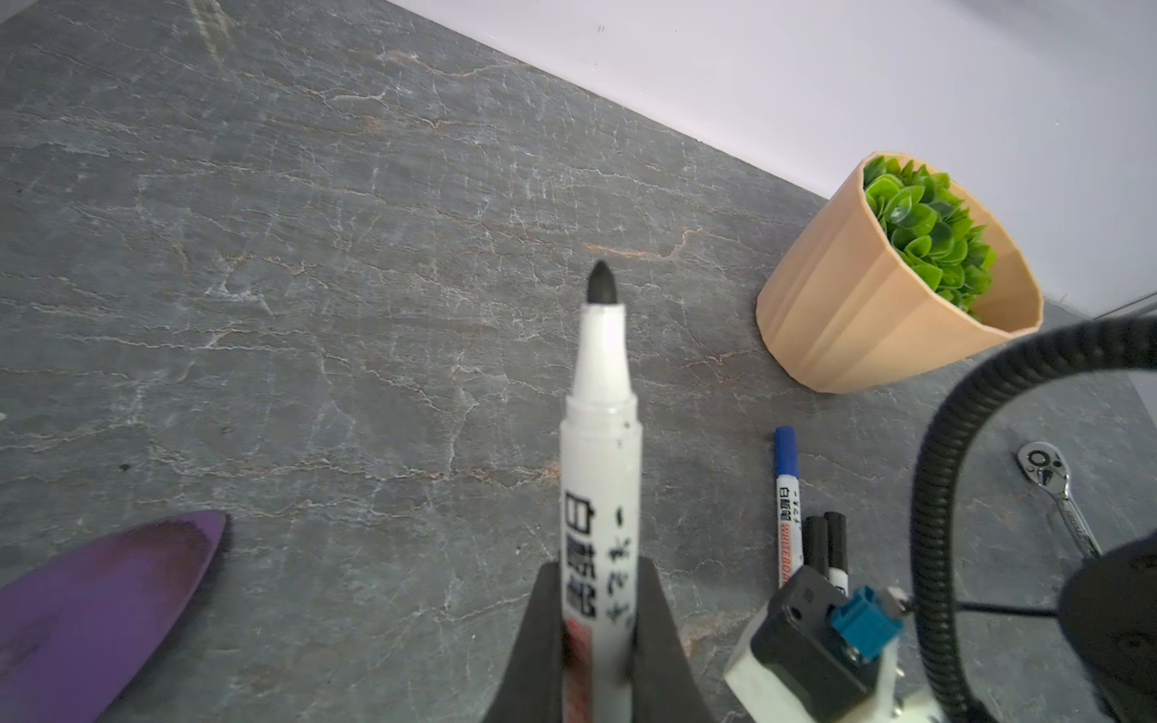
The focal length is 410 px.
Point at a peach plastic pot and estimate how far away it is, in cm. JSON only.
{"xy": [857, 327], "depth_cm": 25.5}
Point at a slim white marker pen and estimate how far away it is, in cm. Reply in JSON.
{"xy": [600, 435], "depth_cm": 6.1}
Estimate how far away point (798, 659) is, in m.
0.135
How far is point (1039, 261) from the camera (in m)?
0.513
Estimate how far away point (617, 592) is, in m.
0.065
